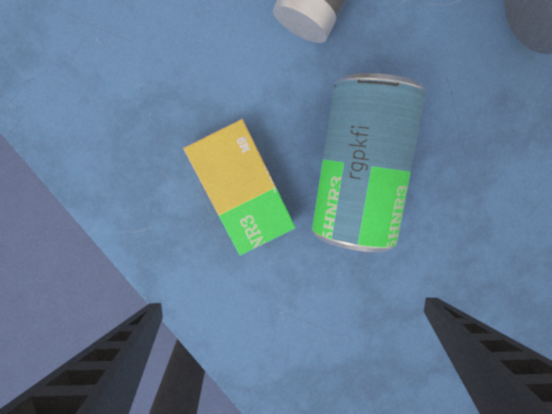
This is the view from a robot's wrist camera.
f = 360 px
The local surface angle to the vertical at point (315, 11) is 74°.
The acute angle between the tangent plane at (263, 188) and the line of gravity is 90°.
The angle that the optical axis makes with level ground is 80°.
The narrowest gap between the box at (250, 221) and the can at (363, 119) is 1.3 cm.
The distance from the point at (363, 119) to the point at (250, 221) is 11.5 cm.
